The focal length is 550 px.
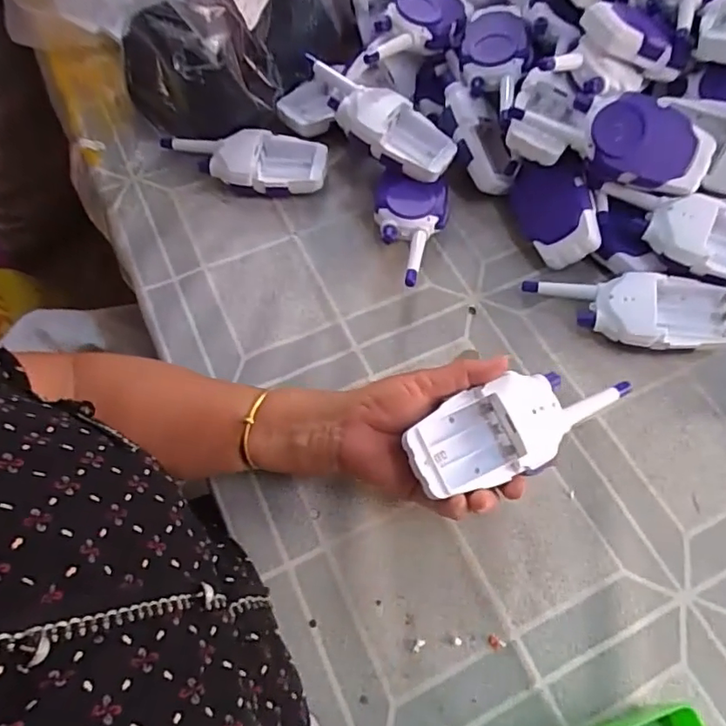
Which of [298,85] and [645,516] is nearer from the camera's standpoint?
[645,516]

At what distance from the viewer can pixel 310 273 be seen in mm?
487

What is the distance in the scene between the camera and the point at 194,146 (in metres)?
0.523

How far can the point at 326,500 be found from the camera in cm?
39.8

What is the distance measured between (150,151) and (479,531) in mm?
451

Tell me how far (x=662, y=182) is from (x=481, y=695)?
1.315 feet

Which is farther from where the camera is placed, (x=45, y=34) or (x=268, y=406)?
(x=45, y=34)

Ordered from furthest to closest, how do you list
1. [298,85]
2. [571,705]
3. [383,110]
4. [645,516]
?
1. [298,85]
2. [383,110]
3. [645,516]
4. [571,705]

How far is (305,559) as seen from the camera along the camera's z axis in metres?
0.382

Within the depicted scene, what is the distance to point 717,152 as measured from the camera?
1.469 feet

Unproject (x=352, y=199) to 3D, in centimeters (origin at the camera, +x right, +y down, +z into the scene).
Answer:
(-1.0, -15.4, 52.2)

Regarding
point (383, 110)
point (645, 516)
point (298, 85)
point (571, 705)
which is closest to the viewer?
point (571, 705)

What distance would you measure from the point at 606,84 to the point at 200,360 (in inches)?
15.56

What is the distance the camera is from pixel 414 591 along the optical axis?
374 millimetres

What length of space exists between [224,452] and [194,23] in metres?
0.344

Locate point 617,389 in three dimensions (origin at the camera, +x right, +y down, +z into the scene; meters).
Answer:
(0.178, 0.019, 0.387)

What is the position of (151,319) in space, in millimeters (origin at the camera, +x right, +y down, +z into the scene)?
(-177, -37, 465)

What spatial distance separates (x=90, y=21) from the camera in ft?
1.870

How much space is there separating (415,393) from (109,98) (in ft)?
1.506

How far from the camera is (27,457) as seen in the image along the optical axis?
0.235 m

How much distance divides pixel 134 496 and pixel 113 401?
122 mm

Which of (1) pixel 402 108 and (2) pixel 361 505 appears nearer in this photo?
(2) pixel 361 505

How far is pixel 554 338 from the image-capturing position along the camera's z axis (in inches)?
18.27
